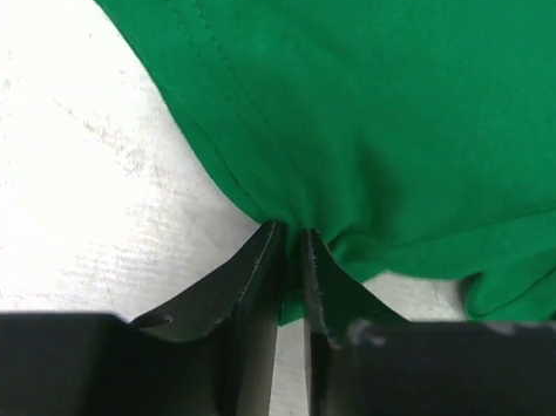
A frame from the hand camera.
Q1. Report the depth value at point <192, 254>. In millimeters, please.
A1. It's 157 millimeters away.

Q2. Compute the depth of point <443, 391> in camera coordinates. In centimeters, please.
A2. 3.0 centimeters.

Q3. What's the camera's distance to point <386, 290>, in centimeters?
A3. The camera is 16.6 centimeters from point <386, 290>.

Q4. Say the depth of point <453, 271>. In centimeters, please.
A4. Approximately 15.0 centimeters.

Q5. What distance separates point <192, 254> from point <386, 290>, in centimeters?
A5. Just about 6.9 centimeters.

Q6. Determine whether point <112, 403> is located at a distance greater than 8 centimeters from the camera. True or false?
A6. false

